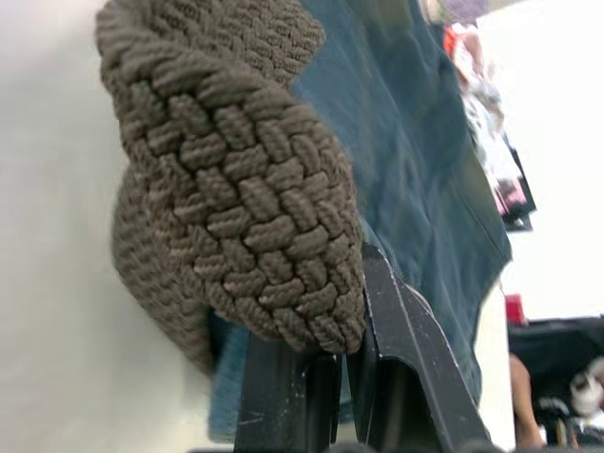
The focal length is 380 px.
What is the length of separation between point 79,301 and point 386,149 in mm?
225

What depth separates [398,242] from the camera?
260mm

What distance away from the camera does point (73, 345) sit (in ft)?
0.320

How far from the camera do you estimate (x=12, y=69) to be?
0.092 metres

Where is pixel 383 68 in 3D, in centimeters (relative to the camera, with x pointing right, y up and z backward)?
(6.5, 12.6, -29.4)

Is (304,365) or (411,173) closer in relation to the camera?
(304,365)

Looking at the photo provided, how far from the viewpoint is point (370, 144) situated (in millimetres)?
253

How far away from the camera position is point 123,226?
0.327 ft

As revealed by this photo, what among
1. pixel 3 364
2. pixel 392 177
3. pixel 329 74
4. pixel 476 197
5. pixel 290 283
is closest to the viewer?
pixel 290 283

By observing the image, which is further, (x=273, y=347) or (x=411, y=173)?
(x=411, y=173)

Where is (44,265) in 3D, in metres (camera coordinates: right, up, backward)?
(-0.066, -0.010, -0.094)

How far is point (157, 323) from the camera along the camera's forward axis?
0.356 feet

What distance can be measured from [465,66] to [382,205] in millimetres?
417

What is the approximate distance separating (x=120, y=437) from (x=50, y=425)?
0.065 feet

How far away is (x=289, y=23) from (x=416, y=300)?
7.6 cm

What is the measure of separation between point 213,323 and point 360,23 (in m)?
0.249

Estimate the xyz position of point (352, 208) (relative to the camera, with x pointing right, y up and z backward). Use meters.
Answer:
(0.008, 0.003, -0.061)

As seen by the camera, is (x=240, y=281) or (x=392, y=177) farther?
(x=392, y=177)

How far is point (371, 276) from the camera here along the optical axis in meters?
0.073

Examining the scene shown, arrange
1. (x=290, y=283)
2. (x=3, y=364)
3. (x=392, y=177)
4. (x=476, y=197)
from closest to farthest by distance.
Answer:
(x=290, y=283) < (x=3, y=364) < (x=392, y=177) < (x=476, y=197)

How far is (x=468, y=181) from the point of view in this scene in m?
0.412

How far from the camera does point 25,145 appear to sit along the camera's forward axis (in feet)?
0.304
